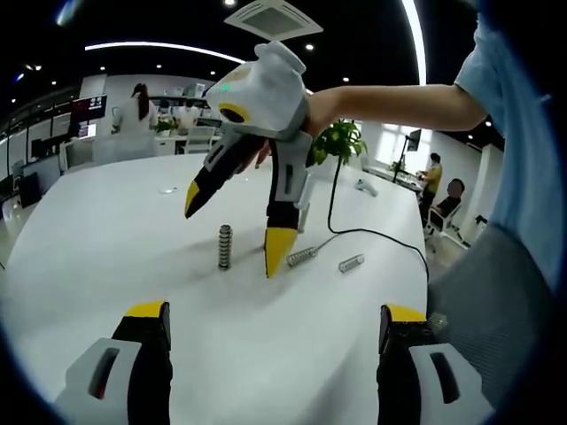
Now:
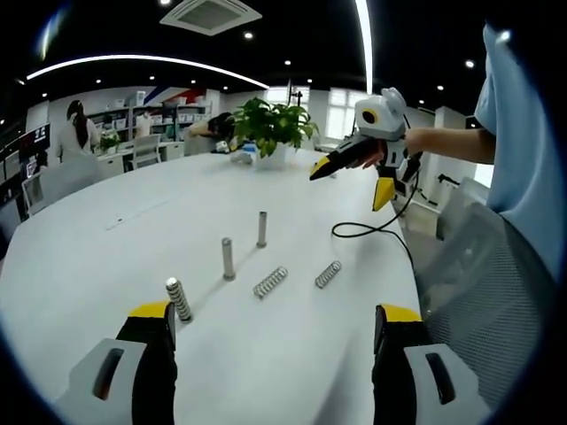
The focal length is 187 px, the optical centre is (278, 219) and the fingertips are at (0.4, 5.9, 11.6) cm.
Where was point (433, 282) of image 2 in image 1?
[443, 294]
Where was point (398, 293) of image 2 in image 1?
[407, 297]
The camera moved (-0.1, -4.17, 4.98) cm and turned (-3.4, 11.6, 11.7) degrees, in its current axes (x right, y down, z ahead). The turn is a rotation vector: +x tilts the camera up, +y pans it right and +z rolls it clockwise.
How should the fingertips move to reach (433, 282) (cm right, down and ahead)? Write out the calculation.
Same point in image 1: (443, 294)
Lens distortion: too large to triangulate
Estimated depth ≈ 21.0 cm
Right of the camera ≈ 24.9 cm
Down from the camera ≈ 10.0 cm
Offset = (right, down, depth) - fingertips = (24.9, 10.0, 21.0) - (0.4, 5.9, 11.6) = (24.5, 4.1, 9.4) cm
Between the fingers? no
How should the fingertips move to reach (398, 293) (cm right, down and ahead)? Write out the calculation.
Same point in image 1: (407, 297)
Lens distortion: too large to triangulate
Estimated depth ≈ 21.2 cm
Right of the camera ≈ 17.1 cm
Down from the camera ≈ 10.5 cm
Offset = (right, down, depth) - fingertips = (17.1, 10.5, 21.2) - (0.4, 5.9, 11.6) = (16.7, 4.6, 9.6) cm
Between the fingers? no
